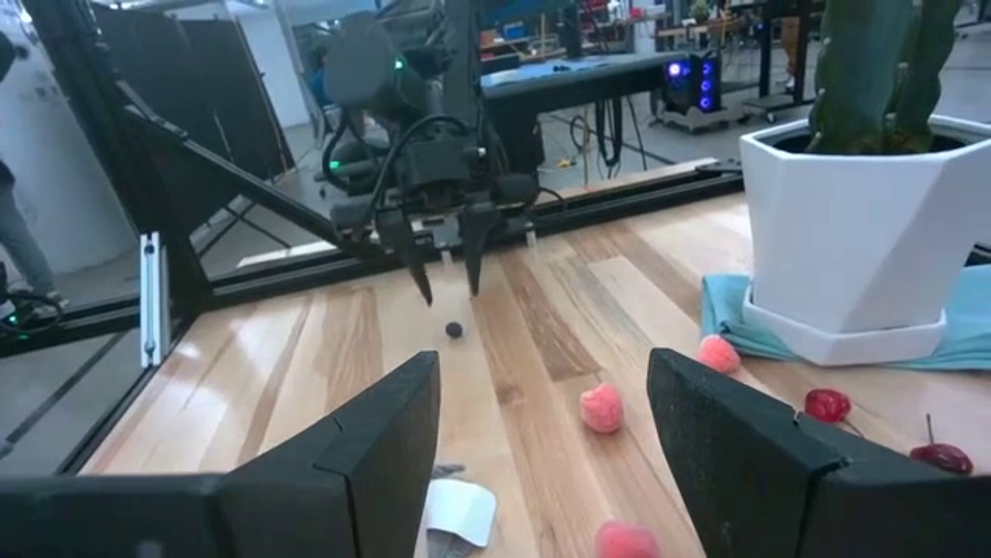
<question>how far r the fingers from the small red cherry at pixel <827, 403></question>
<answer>26.4 centimeters</answer>
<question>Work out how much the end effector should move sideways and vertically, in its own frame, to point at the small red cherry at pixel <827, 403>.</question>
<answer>right by 18.2 centimeters; down by 11.3 centimeters</answer>
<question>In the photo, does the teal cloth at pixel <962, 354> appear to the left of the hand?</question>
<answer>nope</answer>
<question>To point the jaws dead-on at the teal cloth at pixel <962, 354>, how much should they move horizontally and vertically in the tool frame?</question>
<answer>right by 28.7 centimeters; down by 9.9 centimeters</answer>
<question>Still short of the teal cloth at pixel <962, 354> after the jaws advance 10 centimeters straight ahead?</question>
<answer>yep</answer>
